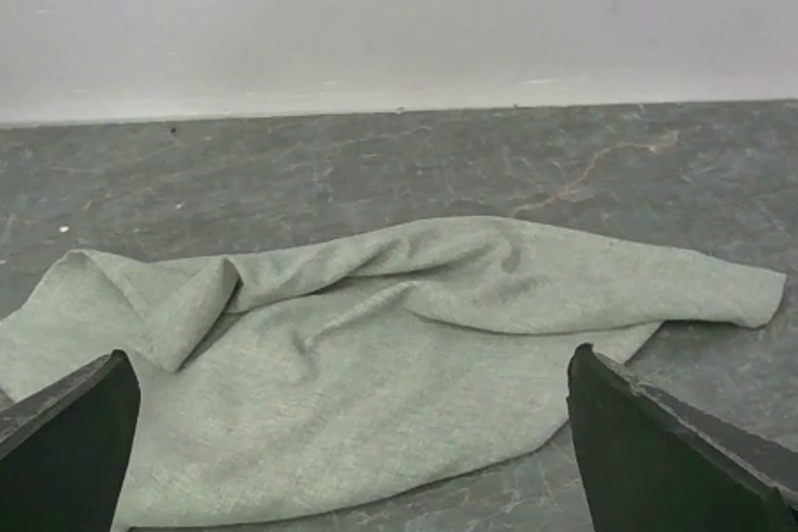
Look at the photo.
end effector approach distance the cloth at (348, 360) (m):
0.20
